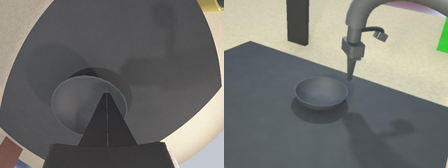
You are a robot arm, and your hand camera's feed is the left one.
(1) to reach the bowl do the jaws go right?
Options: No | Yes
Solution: No
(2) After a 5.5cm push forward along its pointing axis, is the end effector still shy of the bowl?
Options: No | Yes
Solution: Yes
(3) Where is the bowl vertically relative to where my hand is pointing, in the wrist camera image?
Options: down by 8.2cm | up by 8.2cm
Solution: down by 8.2cm
